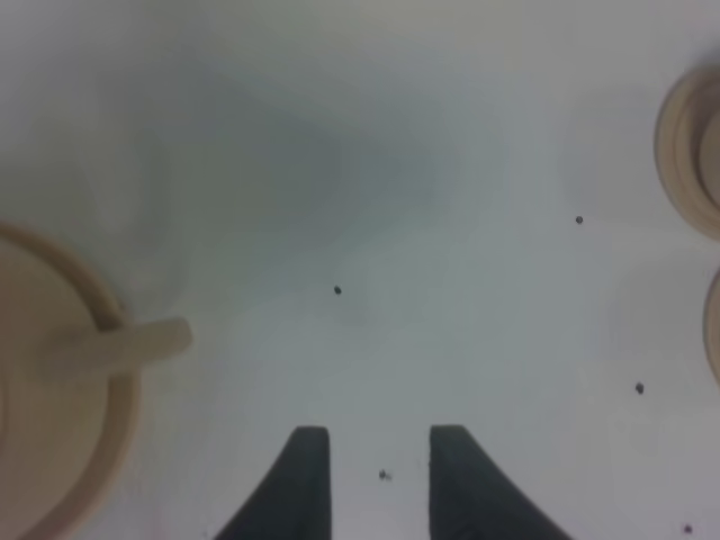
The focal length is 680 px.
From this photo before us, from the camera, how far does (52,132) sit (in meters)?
0.239

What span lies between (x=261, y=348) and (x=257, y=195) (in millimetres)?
55

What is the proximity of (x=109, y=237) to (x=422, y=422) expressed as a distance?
0.424ft

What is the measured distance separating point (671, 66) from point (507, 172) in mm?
91

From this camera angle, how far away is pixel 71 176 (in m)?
0.239

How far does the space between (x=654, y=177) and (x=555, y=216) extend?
49 mm

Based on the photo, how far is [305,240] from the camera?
0.248 m

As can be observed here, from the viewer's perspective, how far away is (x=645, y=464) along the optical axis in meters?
0.266

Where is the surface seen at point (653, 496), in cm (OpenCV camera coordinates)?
(11.3, 8.8, 26.6)

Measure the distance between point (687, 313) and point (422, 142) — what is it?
0.416ft

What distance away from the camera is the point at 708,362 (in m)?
0.278

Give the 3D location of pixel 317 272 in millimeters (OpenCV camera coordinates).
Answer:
(-15, 2, 248)

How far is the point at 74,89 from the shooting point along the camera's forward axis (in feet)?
0.792

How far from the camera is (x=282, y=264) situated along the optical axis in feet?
0.807

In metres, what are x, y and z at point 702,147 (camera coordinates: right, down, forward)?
(0.138, -0.048, 0.279)

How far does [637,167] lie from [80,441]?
0.760ft

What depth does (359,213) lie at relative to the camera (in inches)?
9.92

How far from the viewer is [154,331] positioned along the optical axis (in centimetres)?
23.5
